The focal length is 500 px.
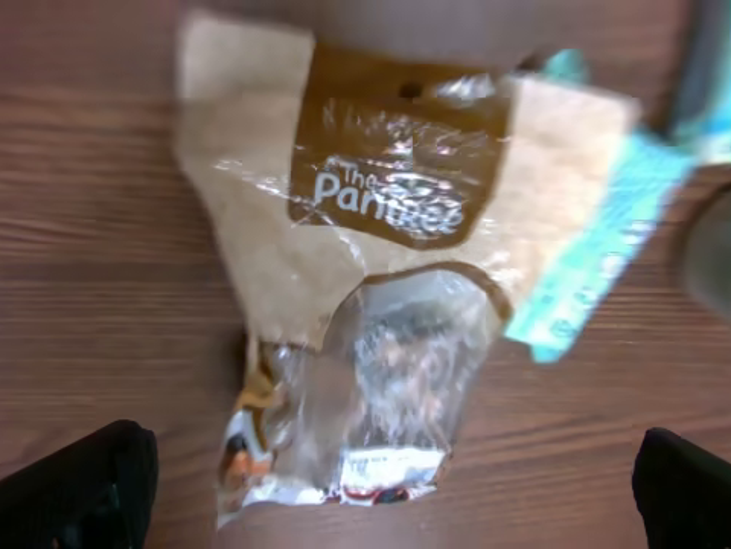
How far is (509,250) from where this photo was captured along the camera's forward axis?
182mm

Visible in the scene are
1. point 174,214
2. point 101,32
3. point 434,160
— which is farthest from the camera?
point 174,214

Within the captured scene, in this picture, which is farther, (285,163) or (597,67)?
(597,67)

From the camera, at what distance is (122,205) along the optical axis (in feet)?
0.70

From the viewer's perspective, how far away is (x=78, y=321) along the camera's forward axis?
0.23 meters

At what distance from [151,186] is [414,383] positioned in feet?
0.45

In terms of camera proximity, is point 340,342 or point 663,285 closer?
point 340,342

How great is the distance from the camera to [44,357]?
0.24 m

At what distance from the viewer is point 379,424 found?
0.717ft

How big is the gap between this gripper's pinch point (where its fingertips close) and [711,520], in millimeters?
54

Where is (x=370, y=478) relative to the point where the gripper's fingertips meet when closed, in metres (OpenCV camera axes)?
(-0.001, 0.061, 0.135)

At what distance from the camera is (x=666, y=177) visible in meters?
0.18

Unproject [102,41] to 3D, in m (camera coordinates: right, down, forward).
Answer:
(-0.097, -0.086, 0.187)

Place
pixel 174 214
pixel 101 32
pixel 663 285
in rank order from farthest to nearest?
1. pixel 663 285
2. pixel 174 214
3. pixel 101 32

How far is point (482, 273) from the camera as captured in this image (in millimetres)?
187

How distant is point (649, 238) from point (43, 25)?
26.6 centimetres

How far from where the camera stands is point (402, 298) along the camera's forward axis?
7.55 inches

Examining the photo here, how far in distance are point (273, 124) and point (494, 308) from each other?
108 mm

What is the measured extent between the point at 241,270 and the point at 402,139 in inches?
2.82

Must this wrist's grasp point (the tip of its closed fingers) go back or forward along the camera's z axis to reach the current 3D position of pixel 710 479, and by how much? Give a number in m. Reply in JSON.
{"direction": "back", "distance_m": 0.024}

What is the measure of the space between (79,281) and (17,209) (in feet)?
0.12

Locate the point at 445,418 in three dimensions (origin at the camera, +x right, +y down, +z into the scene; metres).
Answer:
(0.036, 0.064, 0.219)

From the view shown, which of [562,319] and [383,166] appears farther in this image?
[562,319]

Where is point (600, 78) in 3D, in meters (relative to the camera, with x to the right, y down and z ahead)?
(0.097, -0.081, 0.198)

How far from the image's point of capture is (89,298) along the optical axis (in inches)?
8.99

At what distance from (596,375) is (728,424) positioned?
97 mm

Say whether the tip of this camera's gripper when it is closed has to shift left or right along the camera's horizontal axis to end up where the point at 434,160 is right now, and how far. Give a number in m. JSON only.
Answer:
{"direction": "right", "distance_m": 0.019}
